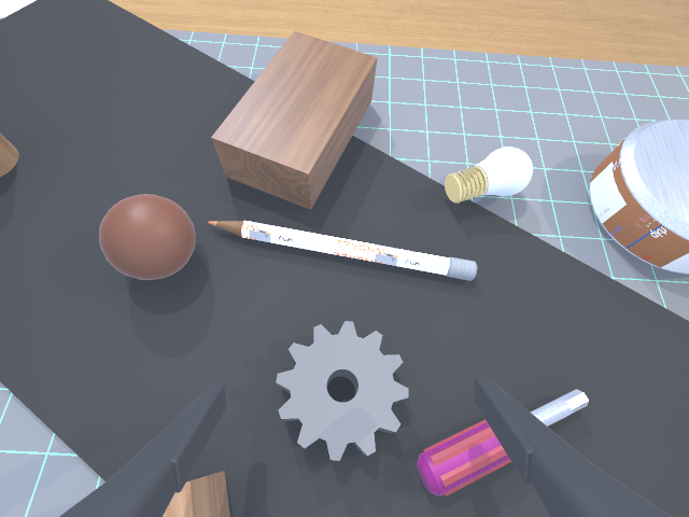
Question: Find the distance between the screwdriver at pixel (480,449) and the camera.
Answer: Close to 5.8 in.

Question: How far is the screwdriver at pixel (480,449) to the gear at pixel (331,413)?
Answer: 2.4 in or so.

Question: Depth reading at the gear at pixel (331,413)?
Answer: 5.9 in from the camera.

